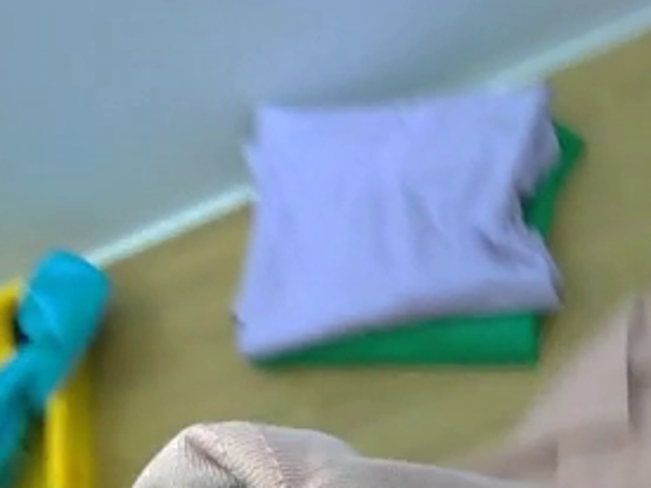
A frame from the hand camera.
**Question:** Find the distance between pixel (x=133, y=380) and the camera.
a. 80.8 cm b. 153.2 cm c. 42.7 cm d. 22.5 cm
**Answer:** a

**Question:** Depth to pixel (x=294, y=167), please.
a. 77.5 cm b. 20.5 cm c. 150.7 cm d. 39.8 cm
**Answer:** a

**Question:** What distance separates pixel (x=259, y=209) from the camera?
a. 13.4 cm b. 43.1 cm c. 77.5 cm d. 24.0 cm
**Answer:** c

